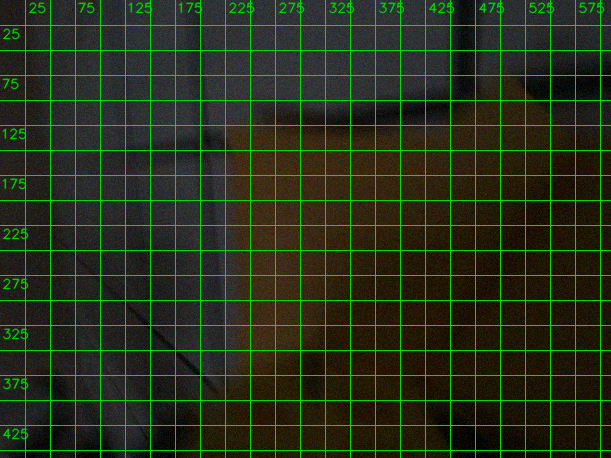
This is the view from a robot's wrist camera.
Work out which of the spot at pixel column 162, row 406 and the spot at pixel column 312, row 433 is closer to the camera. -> The spot at pixel column 312, row 433
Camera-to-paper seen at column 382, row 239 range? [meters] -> 0.074 m
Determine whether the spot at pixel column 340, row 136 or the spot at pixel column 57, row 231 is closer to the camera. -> The spot at pixel column 340, row 136
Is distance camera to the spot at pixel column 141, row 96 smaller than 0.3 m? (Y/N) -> Y
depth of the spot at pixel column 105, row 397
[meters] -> 0.399 m
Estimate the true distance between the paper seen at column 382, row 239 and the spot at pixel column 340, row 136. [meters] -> 0.024 m
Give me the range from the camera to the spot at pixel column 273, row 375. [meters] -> 0.077 m
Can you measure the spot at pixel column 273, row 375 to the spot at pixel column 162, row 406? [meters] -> 0.188 m
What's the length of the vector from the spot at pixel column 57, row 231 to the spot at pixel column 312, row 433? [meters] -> 0.627 m
